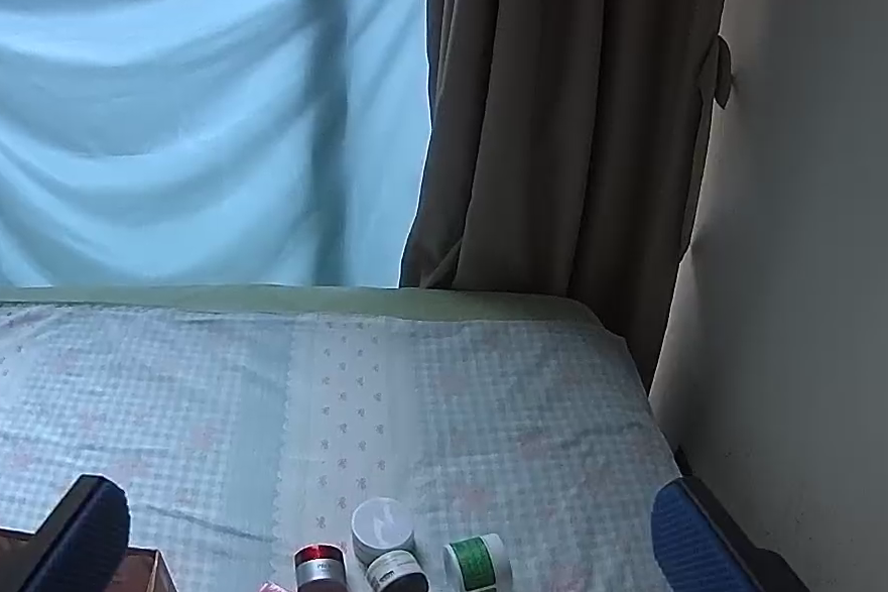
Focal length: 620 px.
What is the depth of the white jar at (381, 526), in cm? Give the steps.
Real span: about 6.6 cm
Edges: (352, 536), (412, 517)
Apparent span = sqrt((412 - 352)^2 + (536 - 517)^2) = 63 px
Depth = focal length * real span / apparent span = 620 * 6.6 / 63 = 65.0 cm
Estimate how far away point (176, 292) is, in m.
1.011
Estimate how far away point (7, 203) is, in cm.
114.7
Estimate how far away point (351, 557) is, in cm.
62.5
